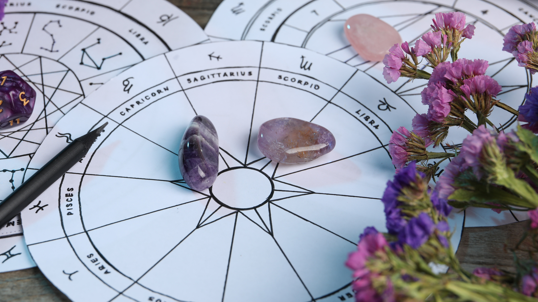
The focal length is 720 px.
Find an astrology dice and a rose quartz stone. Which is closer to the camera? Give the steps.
Astrology dice: pixel (6, 98), depth ≈ 25.1 cm
Rose quartz stone: pixel (370, 36), depth ≈ 28.7 cm
Compare the depths: 25.1 < 28.7
Closer: astrology dice
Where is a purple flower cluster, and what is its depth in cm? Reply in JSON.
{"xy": [416, 223], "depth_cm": 19.0}
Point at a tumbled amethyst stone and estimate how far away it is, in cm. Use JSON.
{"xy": [294, 140], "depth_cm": 24.5}
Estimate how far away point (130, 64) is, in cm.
28.4
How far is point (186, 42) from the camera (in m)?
0.29
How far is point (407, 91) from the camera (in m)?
0.27
